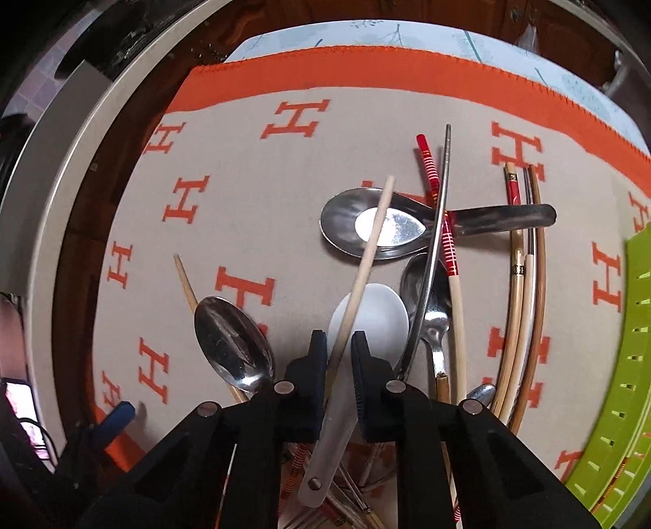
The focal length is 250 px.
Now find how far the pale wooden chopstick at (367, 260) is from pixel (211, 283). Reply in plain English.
Looks like 0.10 m.

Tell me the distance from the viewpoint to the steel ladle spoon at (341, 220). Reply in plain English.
Somewhere near 0.13 m.

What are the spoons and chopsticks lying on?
A beige cloth with orange H letters

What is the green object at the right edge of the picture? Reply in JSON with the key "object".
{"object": "slotted plastic basket or tray"}

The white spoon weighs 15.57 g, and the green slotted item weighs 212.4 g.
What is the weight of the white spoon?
The white spoon weighs 15.57 g.

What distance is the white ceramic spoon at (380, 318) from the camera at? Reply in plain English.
0.12 m or so.

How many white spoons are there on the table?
There is one white spoon.

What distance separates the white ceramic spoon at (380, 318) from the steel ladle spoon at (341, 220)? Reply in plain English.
Close to 0.05 m.

